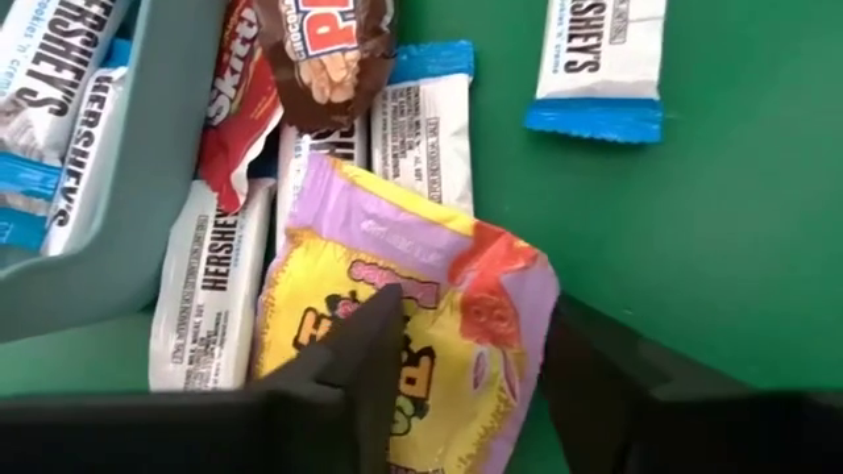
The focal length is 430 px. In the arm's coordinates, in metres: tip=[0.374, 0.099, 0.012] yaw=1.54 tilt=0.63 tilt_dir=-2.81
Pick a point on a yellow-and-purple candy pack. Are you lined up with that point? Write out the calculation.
Yellow-and-purple candy pack: pixel (451, 329)
Where the gripper would land if lowered vertically: (460, 309)
Error right in the picture ≈ 0.000 m
Error up in the picture ≈ -0.005 m
Picture right, in the arm's axes = (cos(yaw), sin(yaw)) = (cos(1.54), sin(1.54)) = (0.031, 1.000)
Picture up, in the arm's axes = (-sin(yaw), cos(yaw)) = (-1.000, 0.031)
Move = error right × picture right + error up × picture up = 0.000 × (0.031, 1.000) + (-0.005) × (-1.000, 0.031) = (0.005, 0.000) m
New position = tip + move = (0.374, 0.099) + (0.005, 0.000) = (0.379, 0.099) m
Length of the move = √(0.005² + 0.000²) = 0.005 m
Lined up (within 0.02 m)? 0.005 < 0.02, so yes
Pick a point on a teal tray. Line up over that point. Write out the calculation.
Teal tray: pixel (119, 225)
Where the gripper would land if lowered vertically: (460, 309)
Error right in the picture ≈ -0.088 m
Error up in the picture ≈ 0.022 m
Picture right, in the arm's axes = (cos(yaw), sin(yaw)) = (cos(1.54), sin(1.54)) = (0.031, 1.000)
Picture up, in the arm's axes = (-sin(yaw), cos(yaw)) = (-1.000, 0.031)
Move = error right × picture right + error up × picture up = -0.088 × (0.031, 1.000) + 0.022 × (-1.000, 0.031) = (-0.025, -0.087) m
New position = tip + move = (0.374, 0.099) + (-0.025, -0.087) = (0.349, 0.012) m
Length of the move = √((-0.025)² + (-0.087)²) = 0.091 m
Already lined up (within 0.02 m)? 0.091 ≥ 0.02, so no
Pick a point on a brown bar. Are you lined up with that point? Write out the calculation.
Brown bar: pixel (323, 48)
Where the gripper would land if lowered vertically: (460, 309)
Error right in the picture ≈ -0.029 m
Error up in the picture ≈ 0.064 m
Picture right, in the arm's axes = (cos(yaw), sin(yaw)) = (cos(1.54), sin(1.54)) = (0.031, 1.000)
Picture up, in the arm's axes = (-sin(yaw), cos(yaw)) = (-1.000, 0.031)
Move = error right × picture right + error up × picture up = -0.029 × (0.031, 1.000) + 0.064 × (-1.000, 0.031) = (-0.065, -0.027) m
New position = tip + move = (0.374, 0.099) + (-0.065, -0.027) = (0.309, 0.072) m
Length of the move = √((-0.065)² + (-0.027)²) = 0.070 m
Lined up (within 0.02 m)? 0.070 ≥ 0.02, so no
